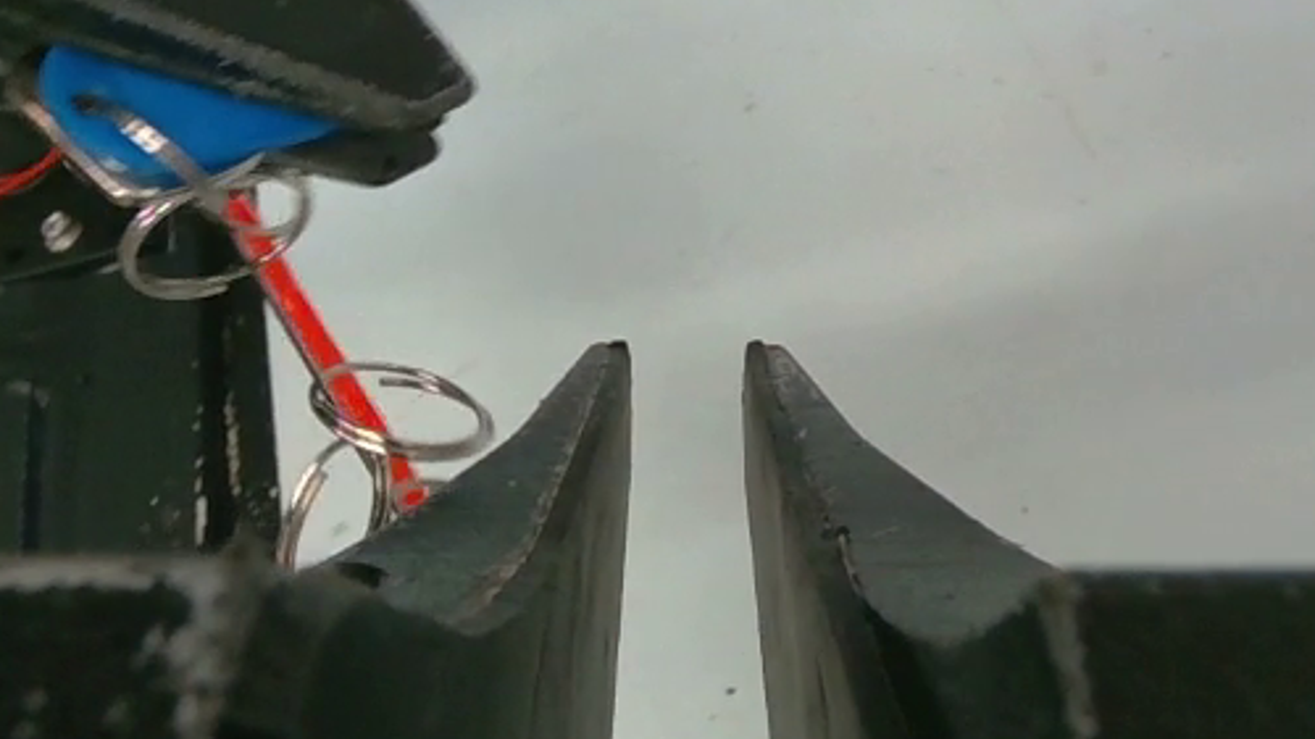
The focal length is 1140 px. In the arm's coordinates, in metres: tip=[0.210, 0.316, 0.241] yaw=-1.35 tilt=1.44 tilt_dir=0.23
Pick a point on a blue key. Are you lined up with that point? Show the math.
Blue key: pixel (219, 127)
Spot straight below the gripper: (742, 684)
Offset right in the picture ≈ -0.049 m
Offset up in the picture ≈ 0.012 m
Picture right, in the arm's axes = (cos(yaw), sin(yaw)) = (cos(-1.35), sin(-1.35)) = (0.219, -0.976)
Picture up, in the arm's axes = (-sin(yaw), cos(yaw)) = (0.976, 0.219)
Move = offset right × picture right + offset up × picture up = -0.049 × (0.219, -0.976) + 0.012 × (0.976, 0.219) = (0.001, 0.050) m
New position = tip + move = (0.210, 0.316) + (0.001, 0.050) = (0.211, 0.366) m
Distance to move = √(0.001² + 0.050²) = 0.050 m
Lined up (within 0.02 m)? 0.050 ≥ 0.02, so no
